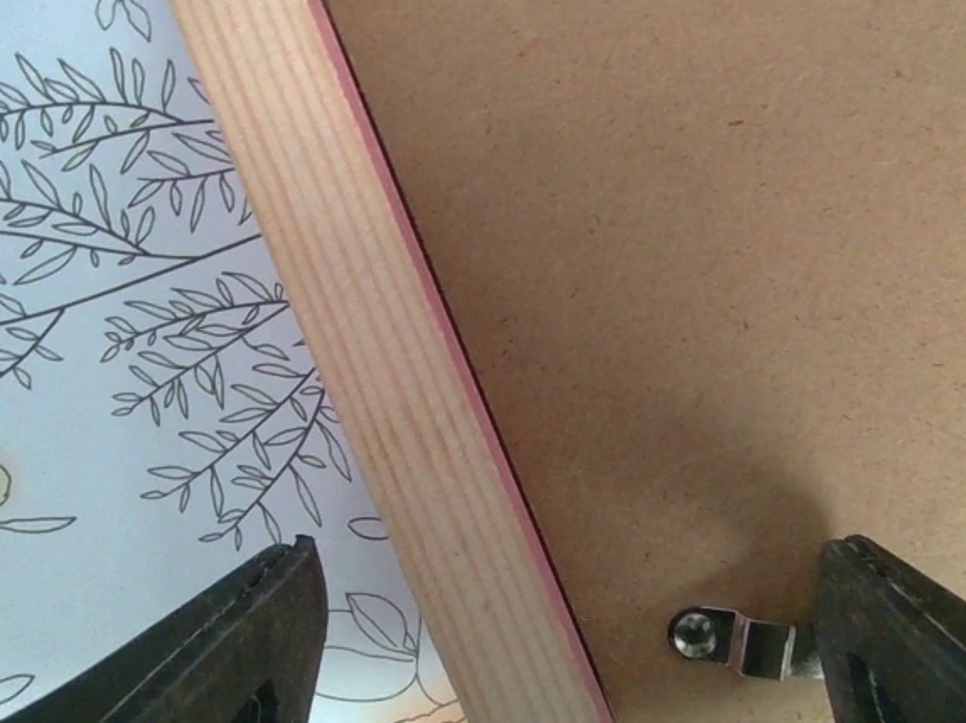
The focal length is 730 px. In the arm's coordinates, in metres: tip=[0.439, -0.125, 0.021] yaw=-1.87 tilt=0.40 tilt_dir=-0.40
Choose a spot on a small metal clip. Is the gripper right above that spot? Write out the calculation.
Small metal clip: at (771, 651)
Where the gripper would land: (565, 571)
Gap right in the picture ~ 0.029 m
Gap up in the picture ~ -0.015 m
Picture right, in the arm's axes = (cos(yaw), sin(yaw)) = (cos(-1.87), sin(-1.87)) = (-0.295, -0.956)
Picture up, in the arm's axes = (-sin(yaw), cos(yaw)) = (0.956, -0.295)
Move = gap right * picture right + gap up * picture up = 0.029 * (-0.295, -0.956) + (-0.015) * (0.956, -0.295) = (-0.023, -0.023) m
New position = tip + move = (0.439, -0.125) + (-0.023, -0.023) = (0.416, -0.148) m
Distance to move = sqrt((-0.023)**2 + (-0.023)**2) = 0.033 m
Lined up (within 0.02 m)? 0.033 >= 0.02, so no
